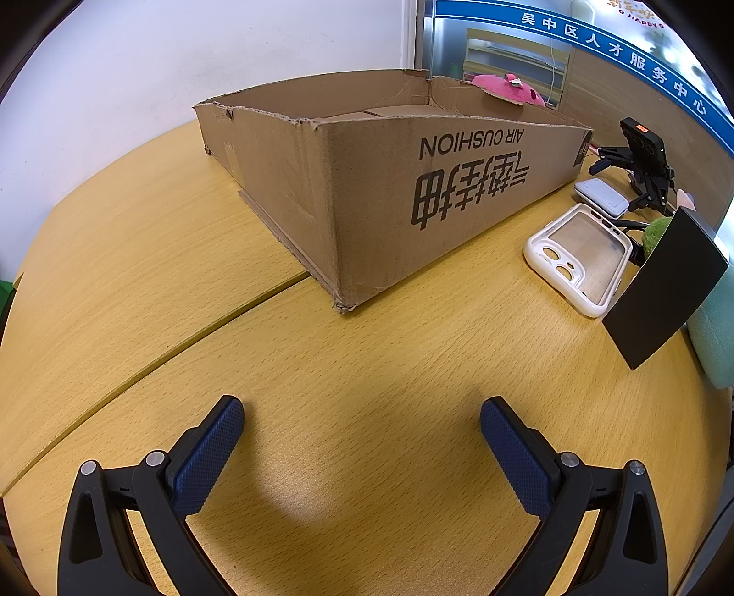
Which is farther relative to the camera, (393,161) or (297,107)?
(297,107)

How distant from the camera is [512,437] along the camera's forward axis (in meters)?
0.078

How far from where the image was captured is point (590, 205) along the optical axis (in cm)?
21.3

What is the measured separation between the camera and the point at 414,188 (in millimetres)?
107

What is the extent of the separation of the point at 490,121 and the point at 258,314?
6.02 inches

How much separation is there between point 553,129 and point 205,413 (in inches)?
10.98

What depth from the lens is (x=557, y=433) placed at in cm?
10.1

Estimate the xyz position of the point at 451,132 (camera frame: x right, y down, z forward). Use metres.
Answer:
(0.037, -0.077, 0.095)

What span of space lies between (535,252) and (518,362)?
3.18 inches

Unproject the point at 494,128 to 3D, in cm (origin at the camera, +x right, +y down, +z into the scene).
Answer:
(6.6, -9.4, 10.6)

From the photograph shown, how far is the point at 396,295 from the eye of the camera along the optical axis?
0.148 m

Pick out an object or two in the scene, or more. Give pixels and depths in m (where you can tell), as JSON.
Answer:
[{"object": "phone case", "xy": [580, 256], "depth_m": 0.171}, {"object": "small tripod", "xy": [642, 151]}, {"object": "black carton", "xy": [665, 284]}, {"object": "box", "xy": [451, 176], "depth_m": 0.114}]

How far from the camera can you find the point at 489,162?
12.3 cm

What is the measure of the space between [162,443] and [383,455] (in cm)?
10.2

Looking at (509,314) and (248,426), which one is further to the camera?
(509,314)

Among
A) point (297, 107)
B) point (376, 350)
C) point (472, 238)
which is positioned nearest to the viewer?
point (376, 350)

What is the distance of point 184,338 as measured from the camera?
0.432 ft

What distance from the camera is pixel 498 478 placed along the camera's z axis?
9.2 cm
